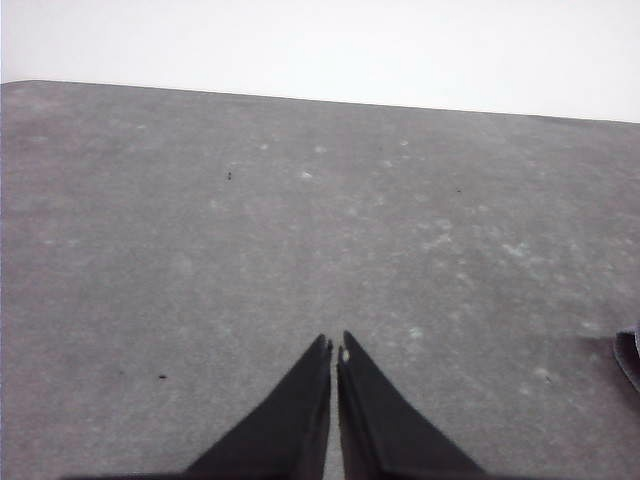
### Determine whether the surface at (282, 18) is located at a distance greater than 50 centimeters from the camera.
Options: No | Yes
Yes

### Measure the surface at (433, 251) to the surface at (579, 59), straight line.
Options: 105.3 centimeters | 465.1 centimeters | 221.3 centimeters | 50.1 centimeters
50.1 centimeters

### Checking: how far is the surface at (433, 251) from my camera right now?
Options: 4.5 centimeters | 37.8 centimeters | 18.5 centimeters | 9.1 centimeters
37.8 centimeters

